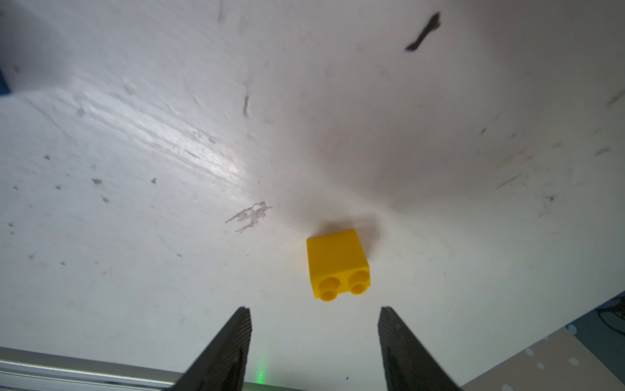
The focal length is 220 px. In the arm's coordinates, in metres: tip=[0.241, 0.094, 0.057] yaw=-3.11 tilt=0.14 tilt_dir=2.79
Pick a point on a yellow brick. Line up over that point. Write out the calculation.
Yellow brick: at (337, 259)
Spot straight below the gripper: (307, 264)
Gap right in the image: about 0.017 m
Gap up in the image: about 0.001 m
Image right, in the arm's axes = (cos(yaw), sin(yaw)) = (cos(-3.11), sin(-3.11)) = (-1.000, -0.032)
Image up, in the arm's axes = (-sin(yaw), cos(yaw)) = (0.032, -1.000)
Move = gap right * image right + gap up * image up = 0.017 * (-1.000, -0.032) + 0.001 * (0.032, -1.000) = (-0.017, -0.002) m
Goal = tip + move = (0.241, 0.094) + (-0.017, -0.002) = (0.224, 0.092) m
Distance to move = sqrt((-0.017)^2 + (-0.002)^2) = 0.017 m
Already lined up (within 0.02 m)? 0.017 < 0.02, so yes
